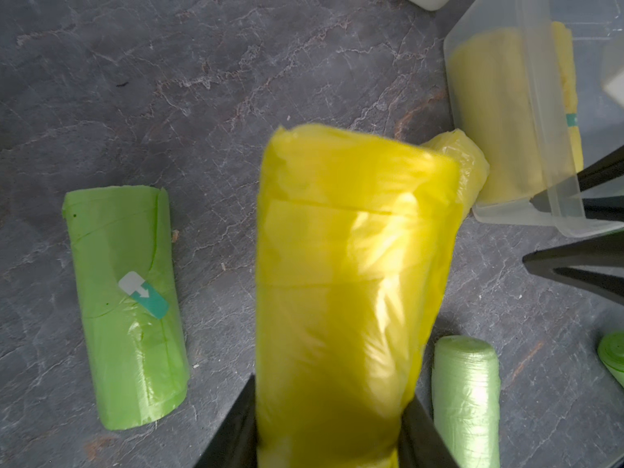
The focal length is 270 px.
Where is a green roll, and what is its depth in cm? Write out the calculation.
Location: (118, 219)
Endpoints: (113, 186), (141, 424)
Span in pixels = sqrt((141 - 113)^2 + (424 - 186)^2) = 240 px
True span: about 12.5 cm
Distance = focal length * true span / span in pixels = 270 * 12.5 / 240 = 14.1 cm
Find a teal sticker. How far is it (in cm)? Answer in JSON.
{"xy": [131, 283], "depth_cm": 15.1}
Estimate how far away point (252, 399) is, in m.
0.083
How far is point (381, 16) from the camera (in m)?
0.245
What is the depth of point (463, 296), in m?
0.268
